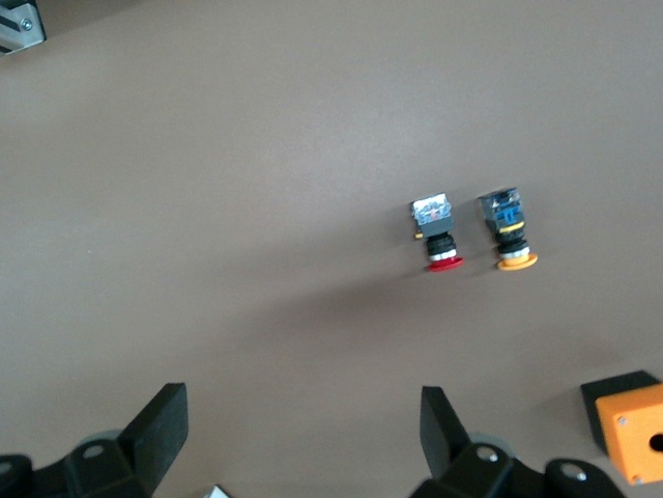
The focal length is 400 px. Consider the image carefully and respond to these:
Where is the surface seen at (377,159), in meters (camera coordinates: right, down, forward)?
(0.046, -0.097, 0.429)

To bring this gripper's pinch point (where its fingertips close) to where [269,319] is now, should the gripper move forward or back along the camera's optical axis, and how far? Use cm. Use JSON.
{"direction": "forward", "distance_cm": 30.3}

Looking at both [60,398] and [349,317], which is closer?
[349,317]

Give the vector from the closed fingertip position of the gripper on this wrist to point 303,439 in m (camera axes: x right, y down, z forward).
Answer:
(-0.027, 0.170, 0.323)

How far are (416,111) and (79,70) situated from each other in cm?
37.4

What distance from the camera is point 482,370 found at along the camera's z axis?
1.494 ft

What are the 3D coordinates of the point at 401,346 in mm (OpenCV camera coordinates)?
(77, 109, 459)

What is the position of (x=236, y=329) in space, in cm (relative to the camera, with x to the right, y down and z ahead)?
(-11.5, 9.3, 47.2)

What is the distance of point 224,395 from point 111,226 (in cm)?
24.2

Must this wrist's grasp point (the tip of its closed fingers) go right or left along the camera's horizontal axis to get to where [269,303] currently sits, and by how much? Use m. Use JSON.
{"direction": "left", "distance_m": 0.063}

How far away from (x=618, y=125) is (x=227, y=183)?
0.414 metres

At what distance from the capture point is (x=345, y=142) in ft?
1.407

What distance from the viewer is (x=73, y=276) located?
479 millimetres

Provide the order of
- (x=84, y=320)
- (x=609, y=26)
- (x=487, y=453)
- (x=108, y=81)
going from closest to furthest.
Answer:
(x=487, y=453)
(x=609, y=26)
(x=108, y=81)
(x=84, y=320)

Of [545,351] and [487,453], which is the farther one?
[545,351]

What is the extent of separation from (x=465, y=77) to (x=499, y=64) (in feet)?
0.117

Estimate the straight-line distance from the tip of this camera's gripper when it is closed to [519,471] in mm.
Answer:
84

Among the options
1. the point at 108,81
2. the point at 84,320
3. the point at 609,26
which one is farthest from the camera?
the point at 84,320

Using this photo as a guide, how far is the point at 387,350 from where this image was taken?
461 mm

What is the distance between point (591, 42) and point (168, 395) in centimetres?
47.9

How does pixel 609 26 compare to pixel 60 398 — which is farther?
pixel 60 398

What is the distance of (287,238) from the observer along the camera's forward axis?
1.476 ft

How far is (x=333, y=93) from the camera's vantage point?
1.385 feet

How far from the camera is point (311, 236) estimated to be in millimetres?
447

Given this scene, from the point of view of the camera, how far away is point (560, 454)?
1.519 feet

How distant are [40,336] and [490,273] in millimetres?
546

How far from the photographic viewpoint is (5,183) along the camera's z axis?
1.533 feet
